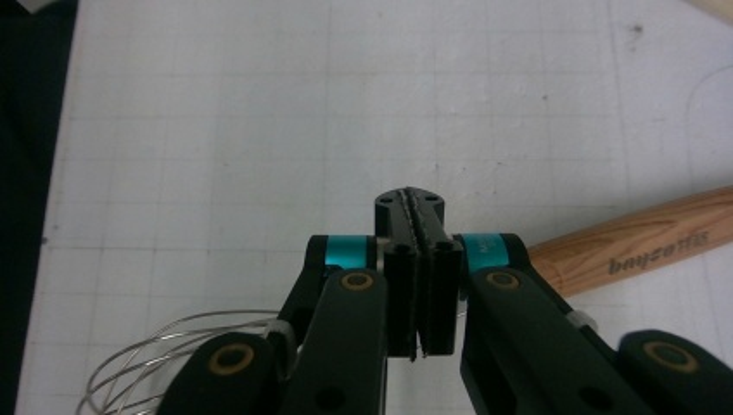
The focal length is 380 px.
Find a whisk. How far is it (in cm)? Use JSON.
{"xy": [128, 383], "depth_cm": 14.6}
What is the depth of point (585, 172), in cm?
15.2
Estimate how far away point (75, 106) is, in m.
0.17
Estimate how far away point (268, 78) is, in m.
0.17
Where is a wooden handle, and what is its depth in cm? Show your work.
Pixel: (656, 237)
Endpoints: (628, 214), (647, 270)
Apparent size = √((647 - 628)² + (270 - 214)²) = 59 px
Actual size ≈ 2.0 cm
Depth = focal length · actual size / apparent size = 380 · 2.0 / 59 = 12.9 cm
